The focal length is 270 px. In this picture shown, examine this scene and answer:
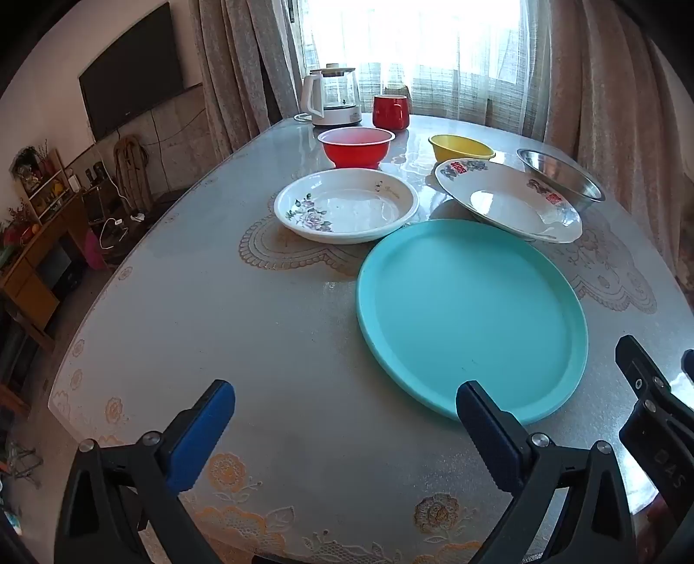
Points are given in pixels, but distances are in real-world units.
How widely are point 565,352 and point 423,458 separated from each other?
140 mm

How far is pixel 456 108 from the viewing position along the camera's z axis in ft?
2.545

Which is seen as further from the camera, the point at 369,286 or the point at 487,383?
the point at 369,286

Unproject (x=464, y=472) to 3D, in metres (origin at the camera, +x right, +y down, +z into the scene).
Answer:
(0.070, 0.099, 0.121)

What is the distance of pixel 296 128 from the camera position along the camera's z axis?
600 millimetres

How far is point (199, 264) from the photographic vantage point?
0.253 m

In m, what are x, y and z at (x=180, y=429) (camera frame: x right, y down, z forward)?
(-0.053, 0.040, 0.066)

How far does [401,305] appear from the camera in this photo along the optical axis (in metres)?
0.196

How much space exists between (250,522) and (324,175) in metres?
0.354

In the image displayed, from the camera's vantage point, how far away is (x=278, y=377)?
6.69 inches

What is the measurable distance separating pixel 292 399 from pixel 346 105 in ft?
2.250

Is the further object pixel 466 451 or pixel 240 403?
pixel 240 403

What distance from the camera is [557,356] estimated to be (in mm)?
155

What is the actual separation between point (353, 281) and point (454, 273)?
3.45 inches

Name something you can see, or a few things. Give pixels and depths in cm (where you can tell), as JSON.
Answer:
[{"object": "red bowl", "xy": [355, 148], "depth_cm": 31.6}, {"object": "yellow bowl", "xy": [460, 148]}, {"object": "table", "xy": [268, 330], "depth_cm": 19.5}, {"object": "white floral dish", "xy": [347, 206], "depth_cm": 29.0}, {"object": "white kettle", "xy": [332, 99]}, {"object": "red mug", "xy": [390, 113], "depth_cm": 48.9}]

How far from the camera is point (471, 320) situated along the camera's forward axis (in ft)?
0.604

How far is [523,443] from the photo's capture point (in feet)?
0.196

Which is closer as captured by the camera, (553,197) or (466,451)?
(466,451)
